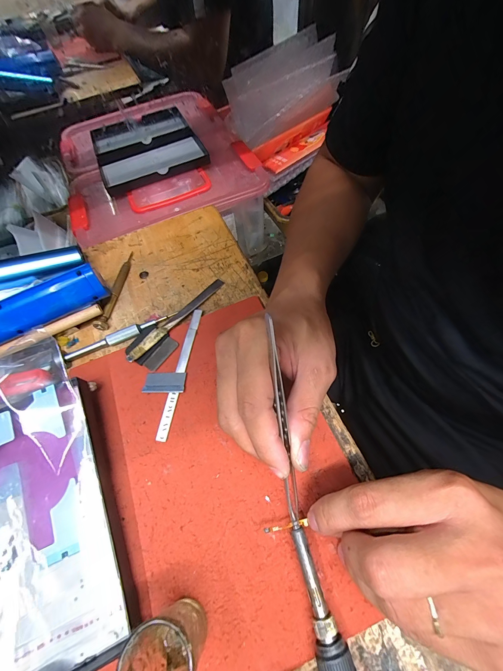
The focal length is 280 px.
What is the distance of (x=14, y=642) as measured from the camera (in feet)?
0.525

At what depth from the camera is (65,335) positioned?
0.934ft

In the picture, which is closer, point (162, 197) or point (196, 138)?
point (162, 197)

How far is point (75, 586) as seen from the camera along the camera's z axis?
6.81 inches

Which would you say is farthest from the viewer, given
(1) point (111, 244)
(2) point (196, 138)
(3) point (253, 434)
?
(2) point (196, 138)

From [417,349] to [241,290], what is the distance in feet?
0.667

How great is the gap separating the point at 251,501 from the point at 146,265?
268 millimetres

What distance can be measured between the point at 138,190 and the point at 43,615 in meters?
0.486

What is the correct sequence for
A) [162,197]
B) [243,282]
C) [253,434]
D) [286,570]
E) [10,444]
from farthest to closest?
[162,197] → [243,282] → [10,444] → [286,570] → [253,434]

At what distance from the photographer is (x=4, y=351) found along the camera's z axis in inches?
9.94

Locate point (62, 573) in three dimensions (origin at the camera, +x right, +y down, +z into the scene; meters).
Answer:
(-0.120, 0.151, 0.175)

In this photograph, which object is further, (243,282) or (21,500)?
(243,282)

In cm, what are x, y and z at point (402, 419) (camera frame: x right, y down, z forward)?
(19.0, 10.5, 34.7)

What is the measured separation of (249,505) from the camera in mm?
197

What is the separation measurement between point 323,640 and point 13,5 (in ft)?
1.438

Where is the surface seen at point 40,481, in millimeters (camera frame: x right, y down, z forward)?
(-148, 102, 194)

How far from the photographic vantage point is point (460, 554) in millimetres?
118

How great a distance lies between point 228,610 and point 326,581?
0.063 m

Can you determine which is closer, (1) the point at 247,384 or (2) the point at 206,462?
(1) the point at 247,384

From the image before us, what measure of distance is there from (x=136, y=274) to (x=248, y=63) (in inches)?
16.89

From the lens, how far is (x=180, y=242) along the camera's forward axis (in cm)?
34.0

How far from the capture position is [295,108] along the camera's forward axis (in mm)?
468

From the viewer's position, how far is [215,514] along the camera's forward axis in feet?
0.642
